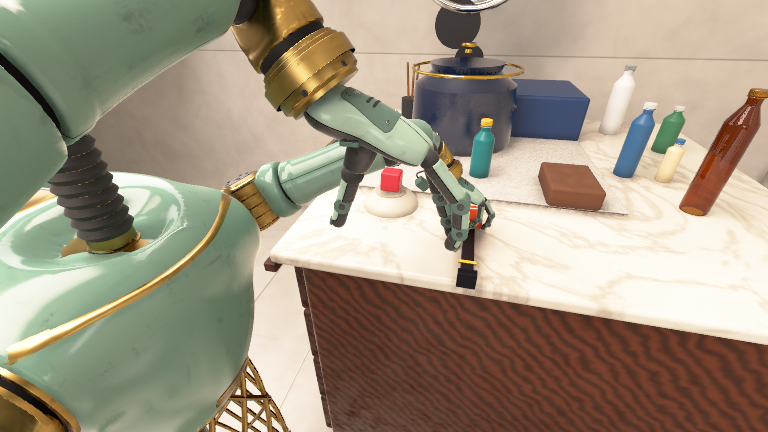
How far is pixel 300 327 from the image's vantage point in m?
1.77

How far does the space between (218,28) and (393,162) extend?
31.0 centimetres

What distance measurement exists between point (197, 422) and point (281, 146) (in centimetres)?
237.0

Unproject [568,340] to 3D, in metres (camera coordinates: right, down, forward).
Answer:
(0.393, 0.265, 0.706)

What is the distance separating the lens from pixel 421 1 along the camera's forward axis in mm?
1840

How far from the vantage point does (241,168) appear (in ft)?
9.04

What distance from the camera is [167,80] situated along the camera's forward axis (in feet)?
8.17

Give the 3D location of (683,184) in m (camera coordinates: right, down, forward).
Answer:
(0.891, -0.094, 0.986)

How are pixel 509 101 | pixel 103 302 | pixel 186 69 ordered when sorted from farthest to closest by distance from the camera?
pixel 186 69, pixel 509 101, pixel 103 302

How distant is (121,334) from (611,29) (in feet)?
7.39

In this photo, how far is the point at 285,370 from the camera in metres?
1.56

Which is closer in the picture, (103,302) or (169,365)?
(103,302)

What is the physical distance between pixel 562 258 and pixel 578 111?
0.78m

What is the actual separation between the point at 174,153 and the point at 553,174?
3008 millimetres

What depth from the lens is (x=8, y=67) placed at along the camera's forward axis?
0.325 feet

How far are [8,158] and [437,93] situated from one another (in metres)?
1.10

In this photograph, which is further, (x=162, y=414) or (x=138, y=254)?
(x=162, y=414)

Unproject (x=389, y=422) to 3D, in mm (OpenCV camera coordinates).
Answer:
(18, 667, 1072)

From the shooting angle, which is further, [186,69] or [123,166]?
[123,166]

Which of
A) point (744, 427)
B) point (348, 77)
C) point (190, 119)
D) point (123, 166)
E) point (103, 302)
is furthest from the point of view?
point (123, 166)

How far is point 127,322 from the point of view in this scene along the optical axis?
0.27 m

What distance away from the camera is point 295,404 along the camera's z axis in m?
1.43

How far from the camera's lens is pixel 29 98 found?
0.10m
